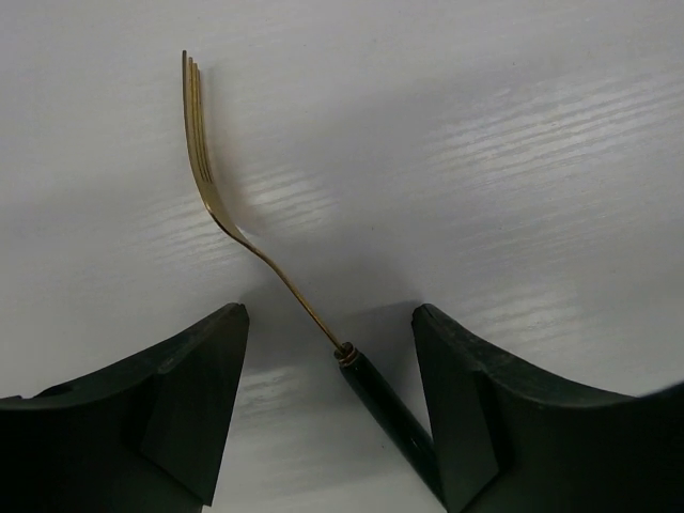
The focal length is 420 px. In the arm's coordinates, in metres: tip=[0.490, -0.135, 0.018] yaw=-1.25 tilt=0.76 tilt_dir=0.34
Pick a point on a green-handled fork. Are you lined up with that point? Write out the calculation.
Green-handled fork: pixel (392, 416)
Where the gripper would land if lowered straight down: (328, 308)
Offset right in the picture ≈ 0.022 m
Offset up in the picture ≈ -0.037 m
Picture right, in the arm's axes = (cos(yaw), sin(yaw)) = (cos(-1.25), sin(-1.25)) = (0.315, -0.949)
Picture up, in the arm's axes = (-sin(yaw), cos(yaw)) = (0.949, 0.315)
Move = offset right * picture right + offset up * picture up = 0.022 * (0.315, -0.949) + (-0.037) * (0.949, 0.315) = (-0.028, -0.033) m
Target = tip + move = (0.490, -0.135) + (-0.028, -0.033) = (0.462, -0.168) m
Length of the move = sqrt((-0.028)^2 + (-0.033)^2) = 0.043 m
Lined up (within 0.02 m)? 0.043 >= 0.02, so no
